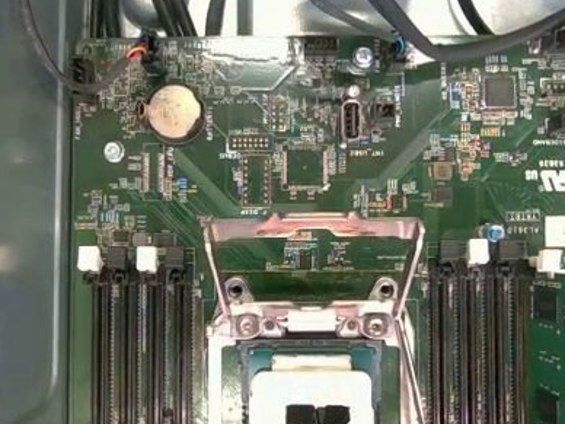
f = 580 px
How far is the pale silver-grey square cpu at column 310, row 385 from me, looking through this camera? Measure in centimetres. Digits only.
20.5
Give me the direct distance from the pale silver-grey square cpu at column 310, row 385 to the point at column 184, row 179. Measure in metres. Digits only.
0.088
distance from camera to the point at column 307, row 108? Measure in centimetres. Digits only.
21.8
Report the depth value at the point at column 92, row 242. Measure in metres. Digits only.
0.217
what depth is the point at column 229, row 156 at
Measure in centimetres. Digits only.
21.8
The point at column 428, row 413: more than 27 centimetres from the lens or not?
nope
